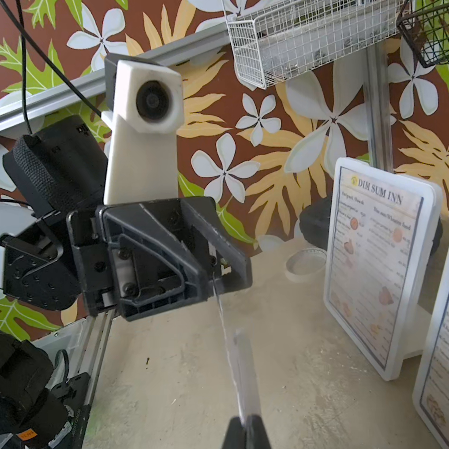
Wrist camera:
1. Where's the menu at (378,210) relative to the claw, left or right?
right
2. How far forward of the tool tip is the menu at (378,210), along the tool axis, in cm? No need to be exact.
26 centimetres
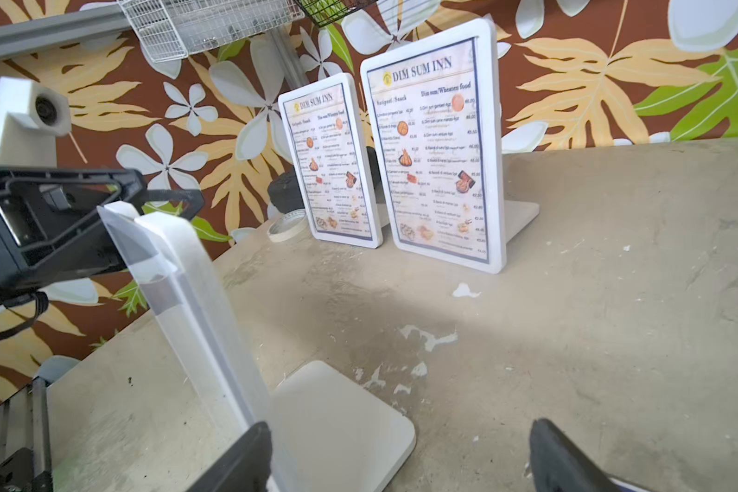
3. Where's the menu at (423,90) relative to the claw, left or right?
right
4. How far forward of the tool tip is the menu at (423,90), along the tool axis, in cm? No need to be exact.
29 centimetres
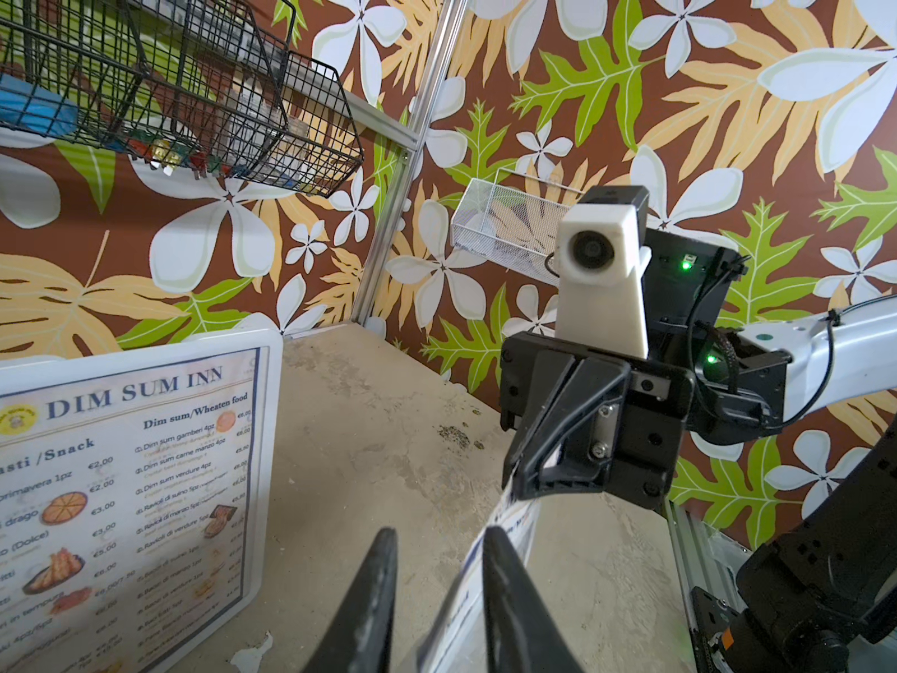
5. Where's the menu at (78,489) relative to the claw, left or right?
left
6. How far forward of the tool tip is the menu at (78,489), along the tool axis, in cm? No need to be exact.
7 centimetres
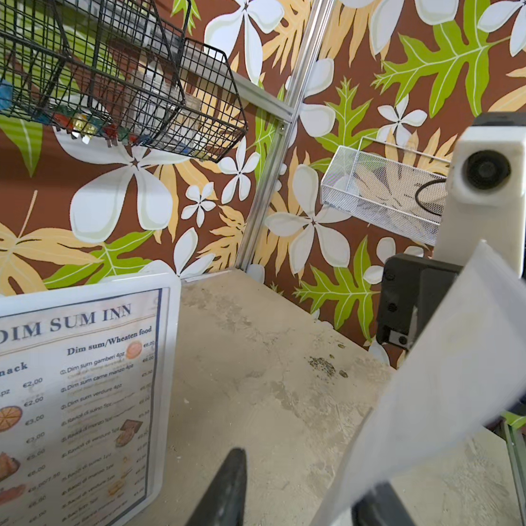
7. Where's the menu at (16,401) relative to the claw, left or right?
left
8. How far forward of the tool tip is the menu at (16,401), along the tool axis, in cm? No need to be exact.
7 centimetres
